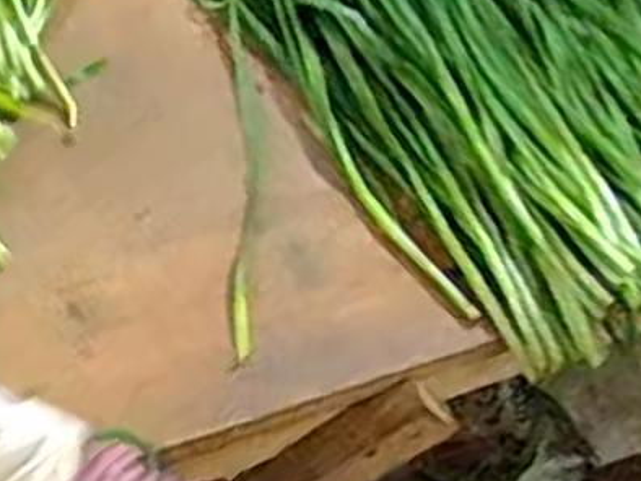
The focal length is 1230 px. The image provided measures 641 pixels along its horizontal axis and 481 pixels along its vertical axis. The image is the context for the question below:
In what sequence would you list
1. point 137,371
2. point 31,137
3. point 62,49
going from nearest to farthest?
point 137,371, point 31,137, point 62,49

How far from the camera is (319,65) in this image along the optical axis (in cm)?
60.8

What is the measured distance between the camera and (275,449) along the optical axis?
0.490 m

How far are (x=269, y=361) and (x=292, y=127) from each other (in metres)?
0.135

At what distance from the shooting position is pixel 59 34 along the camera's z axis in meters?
0.637

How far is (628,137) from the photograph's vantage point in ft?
1.762

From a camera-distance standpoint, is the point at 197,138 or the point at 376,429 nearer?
the point at 376,429

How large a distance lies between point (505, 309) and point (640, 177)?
0.082 m

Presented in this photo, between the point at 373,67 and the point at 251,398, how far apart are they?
18.7 centimetres

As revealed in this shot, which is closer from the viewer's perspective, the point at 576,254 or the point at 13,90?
the point at 576,254

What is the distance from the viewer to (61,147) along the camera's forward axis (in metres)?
0.576

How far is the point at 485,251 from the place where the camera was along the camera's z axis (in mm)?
529

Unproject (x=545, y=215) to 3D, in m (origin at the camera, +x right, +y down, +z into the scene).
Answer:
(0.095, -0.011, 0.515)

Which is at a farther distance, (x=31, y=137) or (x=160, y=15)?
(x=160, y=15)

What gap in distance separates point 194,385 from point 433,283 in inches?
4.49

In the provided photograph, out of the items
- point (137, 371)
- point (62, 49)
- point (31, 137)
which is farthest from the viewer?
point (62, 49)

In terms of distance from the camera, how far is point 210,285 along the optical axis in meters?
0.532

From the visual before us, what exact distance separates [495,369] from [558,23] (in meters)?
0.180

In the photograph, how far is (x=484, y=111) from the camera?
556 mm

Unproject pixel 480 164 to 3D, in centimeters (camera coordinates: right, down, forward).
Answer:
(7.1, -3.3, 54.1)

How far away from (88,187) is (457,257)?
6.72 inches

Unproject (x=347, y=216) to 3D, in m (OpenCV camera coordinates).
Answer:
(0.012, -0.011, 0.559)

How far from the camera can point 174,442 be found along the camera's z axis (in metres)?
0.477
